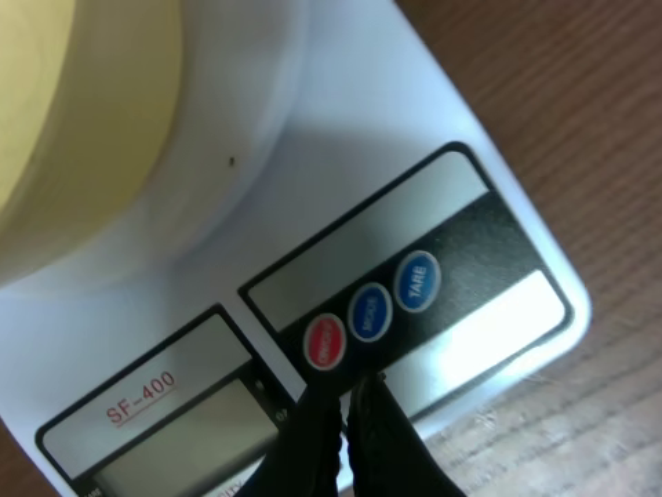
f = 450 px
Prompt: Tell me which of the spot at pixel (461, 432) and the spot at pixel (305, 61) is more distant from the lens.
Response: spot at pixel (461, 432)

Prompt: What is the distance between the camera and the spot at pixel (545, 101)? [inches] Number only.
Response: 4.8

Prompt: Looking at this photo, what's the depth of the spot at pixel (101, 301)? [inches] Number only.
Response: 4.7

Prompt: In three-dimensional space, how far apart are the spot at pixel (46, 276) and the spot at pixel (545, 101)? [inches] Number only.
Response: 5.5

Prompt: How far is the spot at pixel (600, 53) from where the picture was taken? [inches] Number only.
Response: 4.7

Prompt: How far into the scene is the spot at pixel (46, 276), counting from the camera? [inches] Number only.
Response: 4.4

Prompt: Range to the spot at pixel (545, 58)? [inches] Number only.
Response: 4.8

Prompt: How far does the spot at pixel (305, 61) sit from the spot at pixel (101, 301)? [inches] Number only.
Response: 3.2

